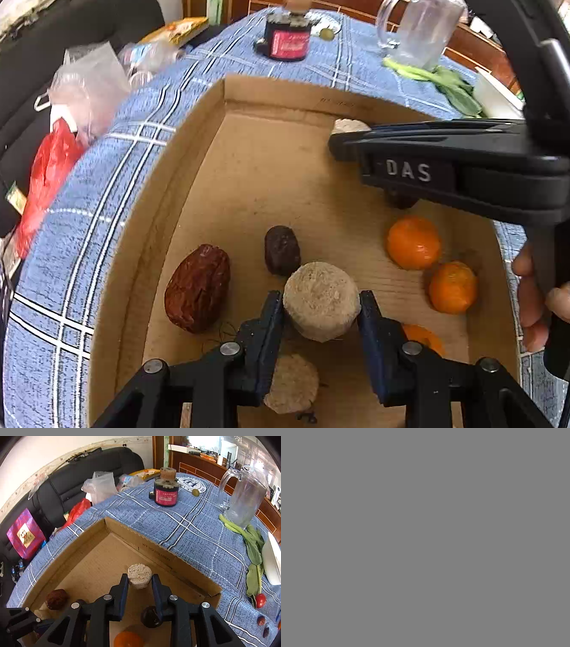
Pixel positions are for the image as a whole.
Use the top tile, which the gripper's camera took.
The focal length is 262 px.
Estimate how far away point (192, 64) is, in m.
0.219
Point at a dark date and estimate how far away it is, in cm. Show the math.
Pixel: (282, 249)
Opposite edges: (281, 225), (283, 277)
Span in the image = √((283 − 281)² + (277 − 225)²) = 52 px
Actual span ≈ 2.7 cm
Distance from the camera = focal length × actual span ÷ span in the image = 262 × 2.7 ÷ 52 = 13.6 cm
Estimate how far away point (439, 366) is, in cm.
6.4
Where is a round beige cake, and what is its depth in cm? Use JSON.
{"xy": [320, 309], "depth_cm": 10.1}
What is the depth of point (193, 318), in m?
0.099
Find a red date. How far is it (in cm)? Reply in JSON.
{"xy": [197, 287], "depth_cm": 10.4}
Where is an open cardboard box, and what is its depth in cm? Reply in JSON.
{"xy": [194, 147], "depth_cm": 15.4}
